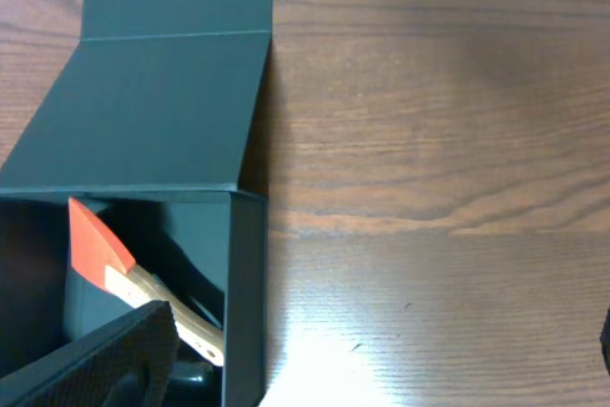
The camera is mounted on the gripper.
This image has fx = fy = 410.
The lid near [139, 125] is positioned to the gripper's left.
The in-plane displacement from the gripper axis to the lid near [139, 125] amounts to 19.9 cm to the left and 2.7 cm down.
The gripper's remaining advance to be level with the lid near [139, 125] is 26.9 cm.
